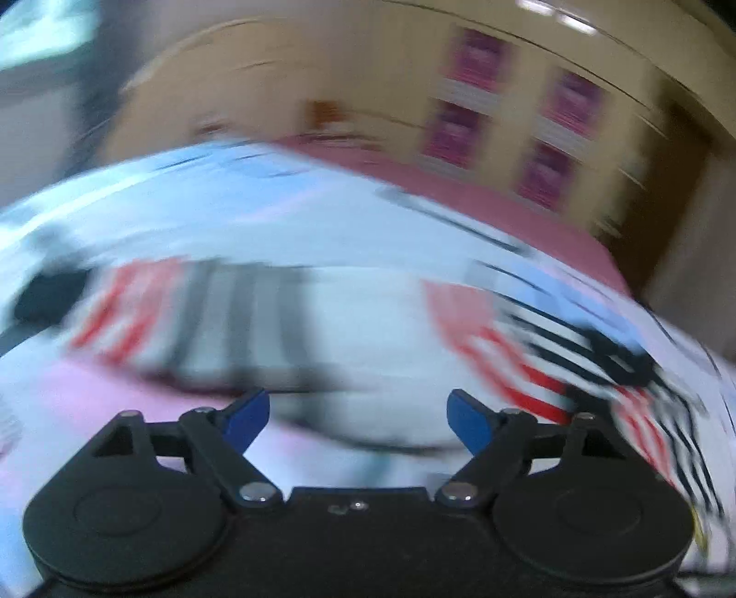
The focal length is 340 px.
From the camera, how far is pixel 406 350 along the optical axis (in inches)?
8.77

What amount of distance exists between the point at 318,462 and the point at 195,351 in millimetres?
96

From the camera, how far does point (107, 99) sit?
0.526 metres

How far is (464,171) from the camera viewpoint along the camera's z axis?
2190 millimetres

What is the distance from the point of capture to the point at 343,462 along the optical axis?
0.499ft

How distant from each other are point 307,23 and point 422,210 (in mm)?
1343

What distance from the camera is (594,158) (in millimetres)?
1733

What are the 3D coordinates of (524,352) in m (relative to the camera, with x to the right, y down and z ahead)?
(0.141, 0.038, 0.253)

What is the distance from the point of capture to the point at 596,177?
5.890ft

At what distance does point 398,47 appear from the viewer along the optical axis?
178.1 cm

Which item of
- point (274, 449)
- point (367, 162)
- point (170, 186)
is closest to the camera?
point (274, 449)

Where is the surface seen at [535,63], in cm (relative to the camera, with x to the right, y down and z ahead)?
(117.8, -157.6, 153.3)

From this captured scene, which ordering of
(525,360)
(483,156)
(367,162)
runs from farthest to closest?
(483,156), (367,162), (525,360)

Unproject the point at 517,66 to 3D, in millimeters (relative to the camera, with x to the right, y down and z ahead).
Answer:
(1065, -1566, 1597)

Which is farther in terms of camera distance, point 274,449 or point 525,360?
point 525,360

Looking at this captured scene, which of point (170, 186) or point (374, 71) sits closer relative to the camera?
point (170, 186)

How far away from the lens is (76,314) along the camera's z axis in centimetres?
17.3

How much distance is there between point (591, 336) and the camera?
310mm

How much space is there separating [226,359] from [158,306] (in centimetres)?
6.9

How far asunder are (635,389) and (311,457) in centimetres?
32.5

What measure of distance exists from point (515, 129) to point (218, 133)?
188.5 centimetres

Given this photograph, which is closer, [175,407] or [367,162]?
[175,407]

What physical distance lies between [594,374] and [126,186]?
55.2 centimetres
